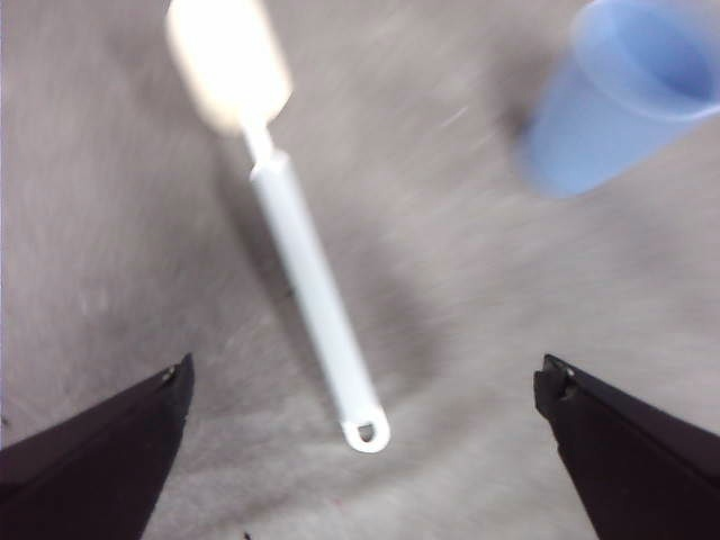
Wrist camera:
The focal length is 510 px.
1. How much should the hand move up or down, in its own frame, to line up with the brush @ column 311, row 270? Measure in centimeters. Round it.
Move 3 cm down.
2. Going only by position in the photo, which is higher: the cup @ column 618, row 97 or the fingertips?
In the photo, the cup @ column 618, row 97 appears higher than the fingertips.
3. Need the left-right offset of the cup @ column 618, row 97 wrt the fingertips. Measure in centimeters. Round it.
Maybe 12 cm right.
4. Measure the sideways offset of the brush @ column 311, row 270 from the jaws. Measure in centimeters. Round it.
Just about 3 cm left.
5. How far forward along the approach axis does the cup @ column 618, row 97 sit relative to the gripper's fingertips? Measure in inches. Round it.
The cup @ column 618, row 97 is 6 in ahead.
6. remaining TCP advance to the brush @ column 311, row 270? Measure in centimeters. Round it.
15 cm in the pointing direction.
